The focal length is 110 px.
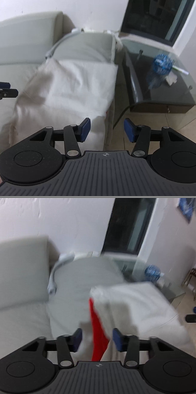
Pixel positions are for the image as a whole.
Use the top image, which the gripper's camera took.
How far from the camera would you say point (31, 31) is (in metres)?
0.415

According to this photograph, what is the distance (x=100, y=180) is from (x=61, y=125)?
0.578 ft

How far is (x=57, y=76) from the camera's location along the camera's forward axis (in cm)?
26.5

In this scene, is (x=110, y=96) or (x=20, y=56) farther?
(x=20, y=56)

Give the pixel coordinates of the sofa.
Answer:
(14, 45)

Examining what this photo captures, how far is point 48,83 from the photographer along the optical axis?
0.836 feet

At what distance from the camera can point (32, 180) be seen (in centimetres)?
3.5

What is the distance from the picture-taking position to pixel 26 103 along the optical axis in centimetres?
23.1

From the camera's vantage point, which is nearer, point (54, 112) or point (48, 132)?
point (48, 132)

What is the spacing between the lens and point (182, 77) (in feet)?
1.675

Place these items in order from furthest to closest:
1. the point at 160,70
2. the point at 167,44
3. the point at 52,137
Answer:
the point at 167,44
the point at 160,70
the point at 52,137

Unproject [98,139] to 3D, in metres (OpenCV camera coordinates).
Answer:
(0.000, 0.073, 0.187)

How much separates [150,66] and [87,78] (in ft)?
1.351

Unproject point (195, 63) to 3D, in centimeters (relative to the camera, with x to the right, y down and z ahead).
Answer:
(90.5, -32.5, 73.0)

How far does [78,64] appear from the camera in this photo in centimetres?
29.2

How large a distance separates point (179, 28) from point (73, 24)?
798mm

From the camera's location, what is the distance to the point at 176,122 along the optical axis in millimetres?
733

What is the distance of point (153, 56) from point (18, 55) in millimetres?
781
